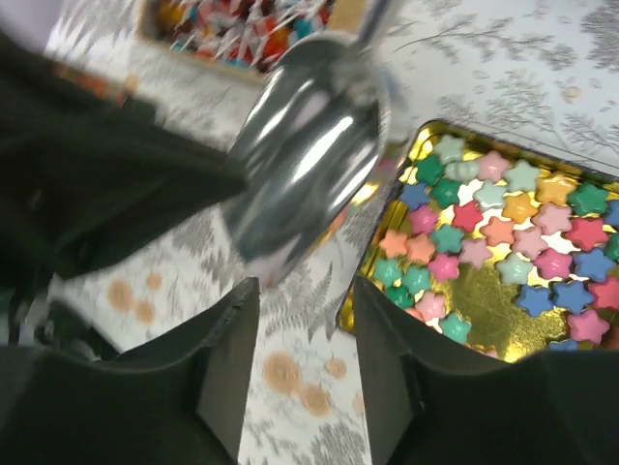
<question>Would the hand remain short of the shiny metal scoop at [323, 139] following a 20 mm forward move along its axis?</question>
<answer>yes</answer>
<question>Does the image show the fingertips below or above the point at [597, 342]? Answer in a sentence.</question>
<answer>The fingertips appear above the point at [597, 342] in the image.</answer>
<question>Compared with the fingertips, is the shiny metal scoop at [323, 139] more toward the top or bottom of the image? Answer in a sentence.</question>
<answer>The shiny metal scoop at [323, 139] is closer to the top edge than the fingertips.</answer>
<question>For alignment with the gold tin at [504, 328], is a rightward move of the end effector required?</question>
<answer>yes</answer>
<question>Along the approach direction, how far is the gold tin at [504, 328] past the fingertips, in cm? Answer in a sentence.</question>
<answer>Along where the gripper points, the separation between its tips and the gold tin at [504, 328] is 4.9 cm.</answer>
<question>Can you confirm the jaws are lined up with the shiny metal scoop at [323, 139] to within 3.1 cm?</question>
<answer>no</answer>
